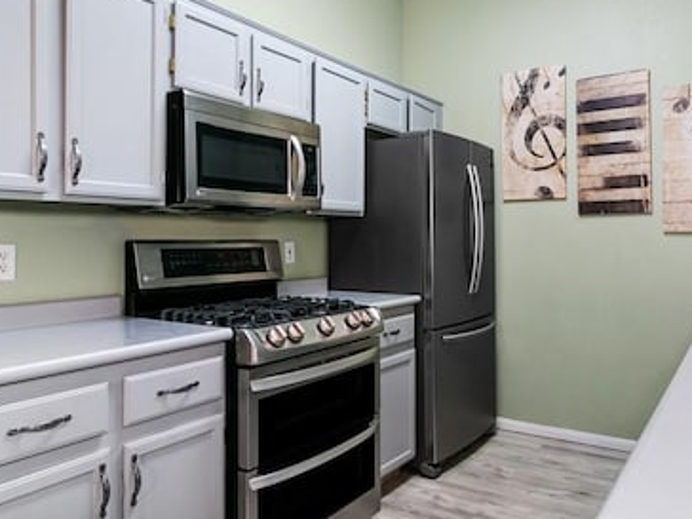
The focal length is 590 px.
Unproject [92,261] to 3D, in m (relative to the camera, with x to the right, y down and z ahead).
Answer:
(-0.94, 0.01, 2.31)

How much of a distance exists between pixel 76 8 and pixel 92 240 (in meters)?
0.81

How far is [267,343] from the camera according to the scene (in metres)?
2.02

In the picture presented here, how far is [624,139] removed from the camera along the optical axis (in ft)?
11.0

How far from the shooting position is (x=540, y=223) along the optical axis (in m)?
3.67

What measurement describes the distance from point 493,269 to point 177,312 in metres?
2.12

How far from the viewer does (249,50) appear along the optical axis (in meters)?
2.54

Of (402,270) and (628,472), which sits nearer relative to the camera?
(628,472)

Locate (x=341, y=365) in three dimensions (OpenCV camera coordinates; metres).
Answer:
(-0.01, 0.42, 2.35)

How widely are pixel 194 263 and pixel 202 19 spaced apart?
98 centimetres

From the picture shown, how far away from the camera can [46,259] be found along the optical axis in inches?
85.8

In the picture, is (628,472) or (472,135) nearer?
(628,472)

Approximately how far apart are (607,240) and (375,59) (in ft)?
6.28

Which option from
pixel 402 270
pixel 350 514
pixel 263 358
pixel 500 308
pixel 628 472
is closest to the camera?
pixel 628 472

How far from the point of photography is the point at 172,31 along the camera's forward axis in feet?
7.34

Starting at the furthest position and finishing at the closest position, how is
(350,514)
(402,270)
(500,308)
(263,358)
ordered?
(500,308) > (402,270) > (350,514) > (263,358)

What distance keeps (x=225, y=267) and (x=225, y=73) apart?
0.84m

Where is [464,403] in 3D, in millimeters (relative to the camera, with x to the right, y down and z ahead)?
(691, 829, 3355)

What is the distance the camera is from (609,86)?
3402mm

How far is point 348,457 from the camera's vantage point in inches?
95.8

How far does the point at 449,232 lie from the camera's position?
323cm

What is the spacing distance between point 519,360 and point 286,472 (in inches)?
83.4

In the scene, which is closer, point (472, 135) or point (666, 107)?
point (666, 107)
